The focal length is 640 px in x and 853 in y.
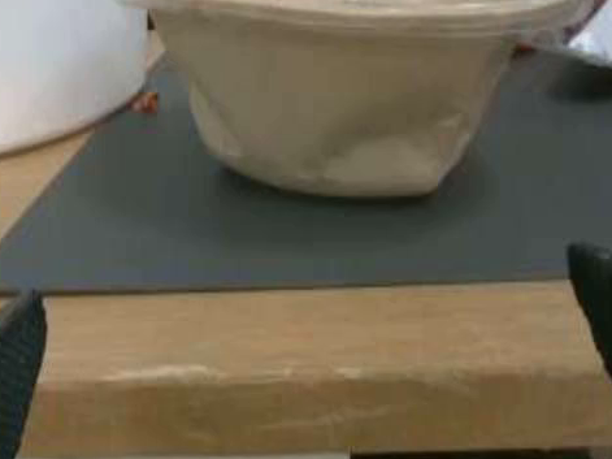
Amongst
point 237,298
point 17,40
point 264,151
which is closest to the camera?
point 237,298

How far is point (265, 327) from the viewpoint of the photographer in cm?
20.4

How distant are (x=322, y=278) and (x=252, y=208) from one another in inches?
2.35

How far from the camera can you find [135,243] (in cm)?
25.4

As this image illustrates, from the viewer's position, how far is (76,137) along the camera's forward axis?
37.2cm

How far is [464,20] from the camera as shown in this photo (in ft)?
0.67

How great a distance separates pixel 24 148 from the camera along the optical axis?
362mm

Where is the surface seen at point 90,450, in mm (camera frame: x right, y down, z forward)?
(-67, 52, 192)

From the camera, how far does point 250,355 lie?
0.631 ft

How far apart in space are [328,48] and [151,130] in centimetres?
17.4

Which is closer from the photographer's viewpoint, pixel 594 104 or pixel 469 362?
pixel 469 362

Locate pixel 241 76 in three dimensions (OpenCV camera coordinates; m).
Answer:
(-0.026, -0.045, 0.247)

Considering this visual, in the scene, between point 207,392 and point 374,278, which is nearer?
point 207,392

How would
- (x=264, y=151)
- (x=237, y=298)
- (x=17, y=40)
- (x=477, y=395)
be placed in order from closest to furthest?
(x=477, y=395), (x=237, y=298), (x=264, y=151), (x=17, y=40)

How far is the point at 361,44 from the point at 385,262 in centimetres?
5.8

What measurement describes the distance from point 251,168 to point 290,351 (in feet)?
0.32

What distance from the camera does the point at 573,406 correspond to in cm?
18.2

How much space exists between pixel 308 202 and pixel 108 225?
87mm

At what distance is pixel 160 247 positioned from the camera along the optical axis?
0.25m

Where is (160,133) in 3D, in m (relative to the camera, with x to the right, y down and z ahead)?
(-0.084, -0.041, 0.360)

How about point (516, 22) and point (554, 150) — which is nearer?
point (516, 22)

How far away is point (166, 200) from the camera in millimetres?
286

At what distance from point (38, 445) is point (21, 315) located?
10.4 cm
